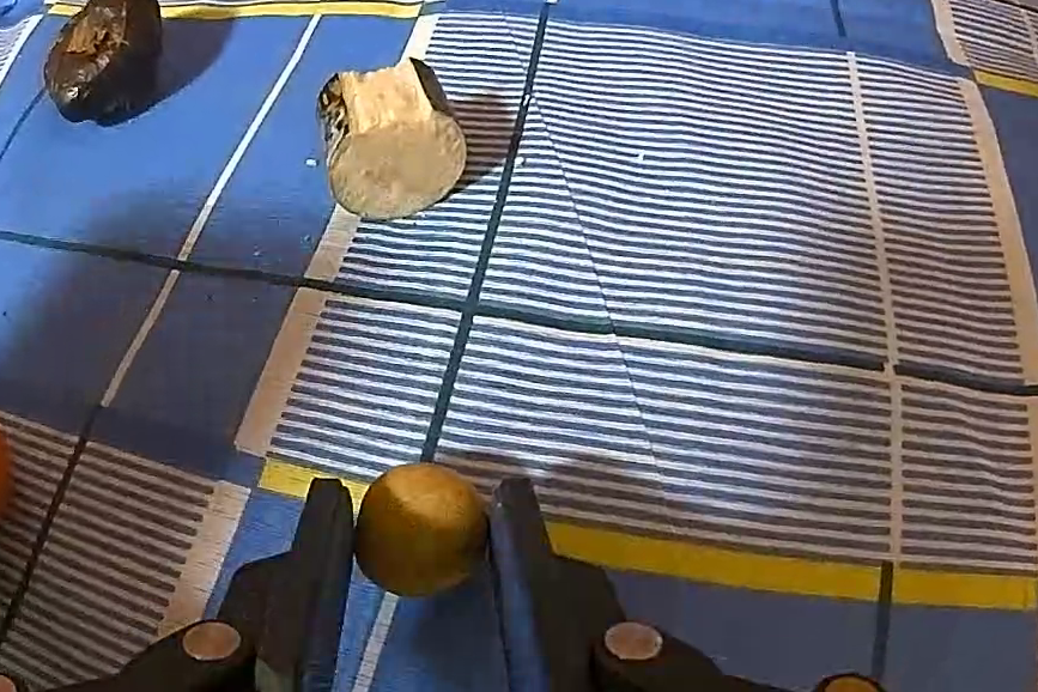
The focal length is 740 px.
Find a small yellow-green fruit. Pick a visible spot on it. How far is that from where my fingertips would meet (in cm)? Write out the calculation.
Where the fingertips would meet: at (425, 507), depth: about 12.9 cm
Small yellow-green fruit: at (420, 529), depth: about 11.1 cm
Forward = object depth - fingertip depth = 11.1 - 12.9 = -1.8 cm
Right of the fingertips: about -0.1 cm
Down from the fingertips: about -0.1 cm
Distance = sqrt(forward^2 + right^2 + down^2) = sqrt((-1.8)^2 + (-0.1)^2 + (-0.1)^2) = 1.8 cm
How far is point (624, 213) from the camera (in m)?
0.165
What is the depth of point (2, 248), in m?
0.195
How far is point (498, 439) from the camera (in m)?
0.140
